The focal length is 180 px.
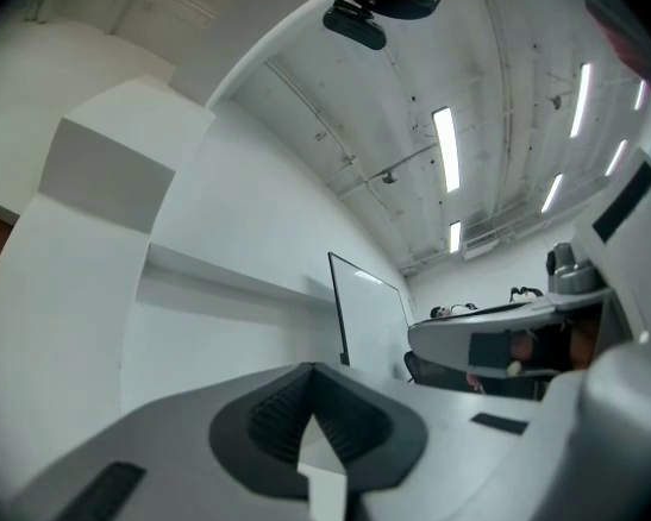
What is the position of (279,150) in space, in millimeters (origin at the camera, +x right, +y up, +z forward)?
(-416, 1031, 1510)

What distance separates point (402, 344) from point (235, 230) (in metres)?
1.51

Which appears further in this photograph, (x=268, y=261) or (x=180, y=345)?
(x=268, y=261)

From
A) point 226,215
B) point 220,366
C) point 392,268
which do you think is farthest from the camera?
point 392,268

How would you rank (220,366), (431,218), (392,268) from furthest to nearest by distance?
(392,268) → (431,218) → (220,366)

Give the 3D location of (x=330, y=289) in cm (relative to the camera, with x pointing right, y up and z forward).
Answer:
(3.3, -19.9, 121.1)

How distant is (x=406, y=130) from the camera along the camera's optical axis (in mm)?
1913

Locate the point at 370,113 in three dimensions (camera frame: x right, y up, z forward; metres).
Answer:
(0.529, 1.679, 1.735)

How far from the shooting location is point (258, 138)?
128.2 centimetres

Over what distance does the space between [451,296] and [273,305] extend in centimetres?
522.8

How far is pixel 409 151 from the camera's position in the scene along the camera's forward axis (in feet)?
7.14

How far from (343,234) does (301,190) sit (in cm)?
69.4

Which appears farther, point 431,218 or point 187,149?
point 431,218

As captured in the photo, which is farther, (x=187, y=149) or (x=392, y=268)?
(x=392, y=268)

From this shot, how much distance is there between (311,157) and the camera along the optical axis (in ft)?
6.22

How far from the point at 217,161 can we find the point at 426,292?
18.344 feet

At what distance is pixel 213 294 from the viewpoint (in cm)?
66.8

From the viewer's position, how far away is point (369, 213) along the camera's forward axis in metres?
2.86

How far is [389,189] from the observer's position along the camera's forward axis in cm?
276.1

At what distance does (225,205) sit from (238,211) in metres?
0.07

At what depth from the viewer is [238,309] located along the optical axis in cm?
73.7

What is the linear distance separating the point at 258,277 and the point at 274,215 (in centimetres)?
45.1

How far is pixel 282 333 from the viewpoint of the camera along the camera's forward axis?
89.1 centimetres
